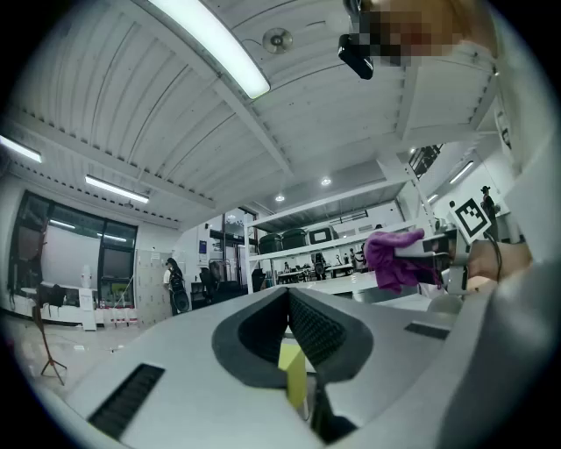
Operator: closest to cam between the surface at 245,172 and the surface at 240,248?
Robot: the surface at 245,172
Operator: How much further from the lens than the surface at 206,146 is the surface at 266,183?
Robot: approx. 0.86 metres
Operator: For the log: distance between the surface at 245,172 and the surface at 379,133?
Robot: approx. 2.34 metres
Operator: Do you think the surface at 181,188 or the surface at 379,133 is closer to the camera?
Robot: the surface at 379,133
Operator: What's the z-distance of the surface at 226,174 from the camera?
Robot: approx. 2.19 metres
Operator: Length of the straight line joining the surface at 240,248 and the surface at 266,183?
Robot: approx. 4.86 metres
